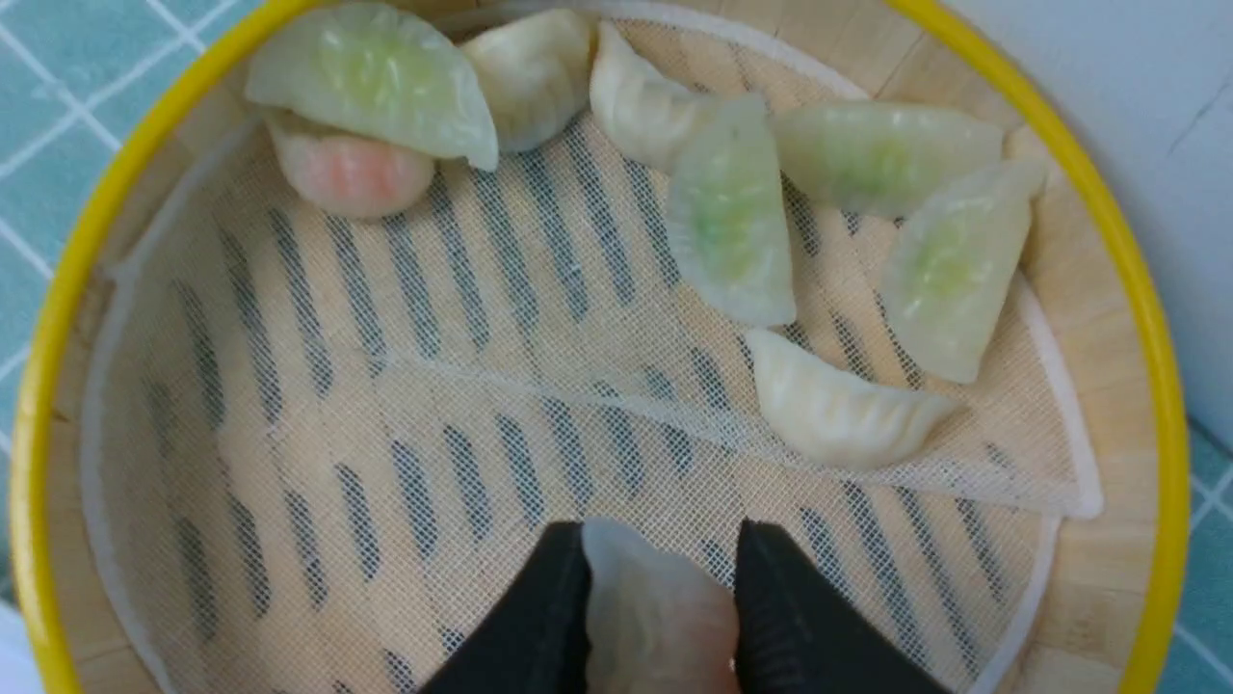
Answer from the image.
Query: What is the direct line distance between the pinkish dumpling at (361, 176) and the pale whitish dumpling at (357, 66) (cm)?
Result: Straight line: 2.7 cm.
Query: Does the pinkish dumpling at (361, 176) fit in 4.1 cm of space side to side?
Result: yes
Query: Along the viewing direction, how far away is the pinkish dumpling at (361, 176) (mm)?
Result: The camera is 224 mm from the pinkish dumpling at (361, 176).
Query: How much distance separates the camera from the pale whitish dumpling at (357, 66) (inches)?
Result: 8.4 in.
